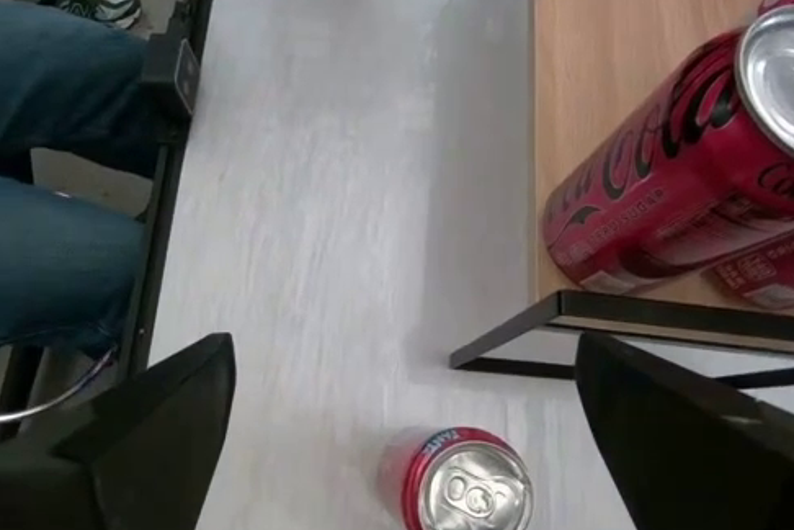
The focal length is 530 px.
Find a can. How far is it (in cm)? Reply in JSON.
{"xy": [742, 159], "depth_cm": 14.8}
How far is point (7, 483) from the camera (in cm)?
4.7
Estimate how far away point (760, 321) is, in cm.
22.4
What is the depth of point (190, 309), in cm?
37.5
